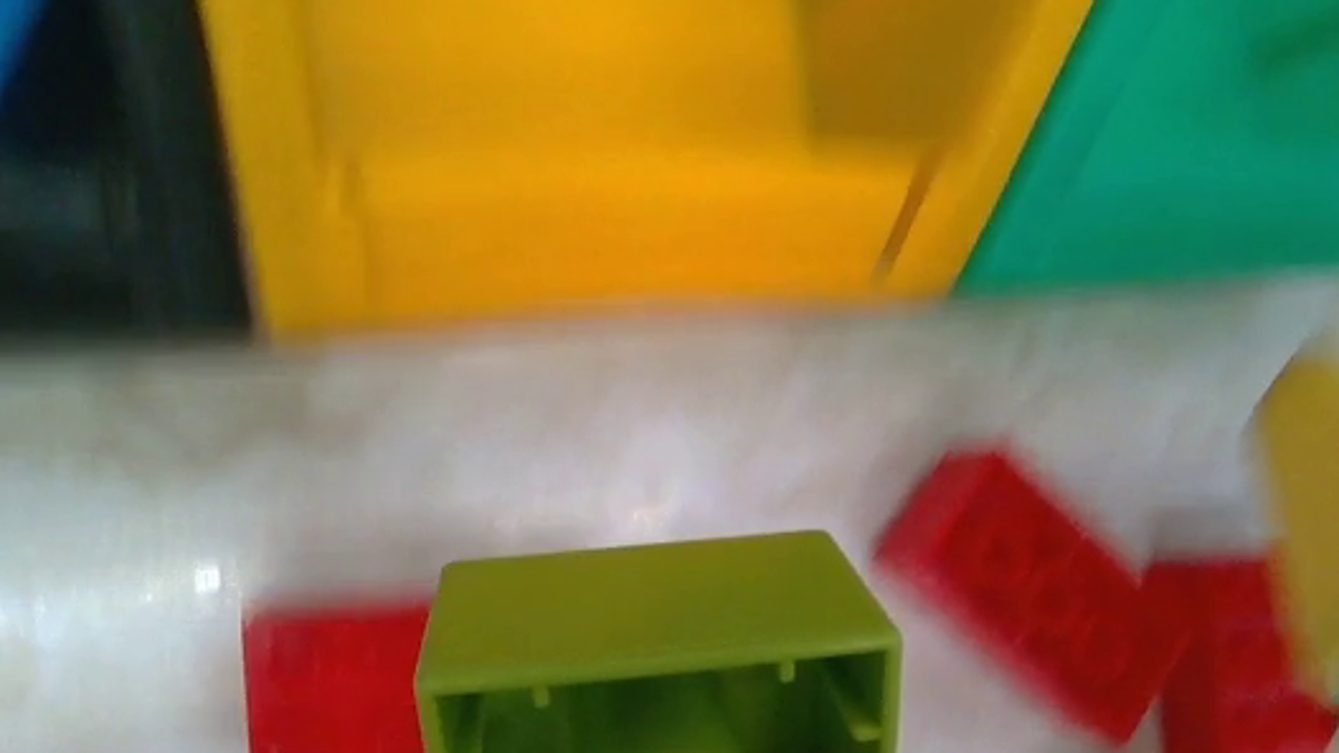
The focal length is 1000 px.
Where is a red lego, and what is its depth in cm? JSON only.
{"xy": [980, 538], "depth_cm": 19.9}
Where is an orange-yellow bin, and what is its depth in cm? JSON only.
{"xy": [508, 102], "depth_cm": 18.7}
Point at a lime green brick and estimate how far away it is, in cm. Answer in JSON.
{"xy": [660, 723], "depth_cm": 7.6}
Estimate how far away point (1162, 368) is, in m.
0.24
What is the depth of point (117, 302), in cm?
13.9
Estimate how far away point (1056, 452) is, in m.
0.23
